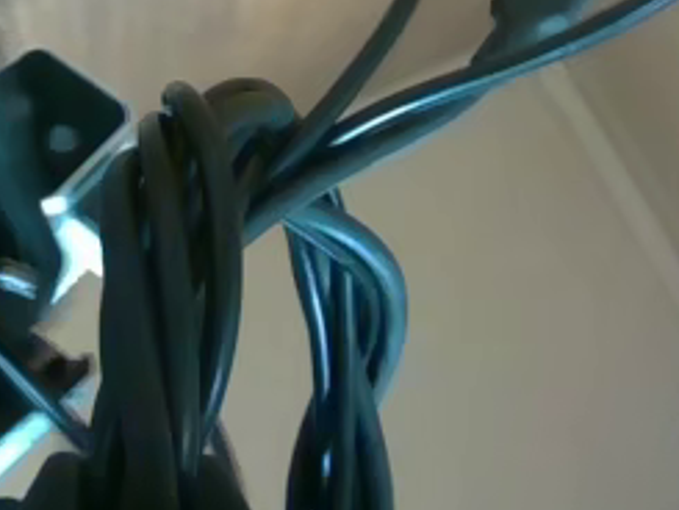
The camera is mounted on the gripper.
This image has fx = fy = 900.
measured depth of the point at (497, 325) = 958 mm
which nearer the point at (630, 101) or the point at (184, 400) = The point at (184, 400)
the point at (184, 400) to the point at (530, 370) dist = 894 mm
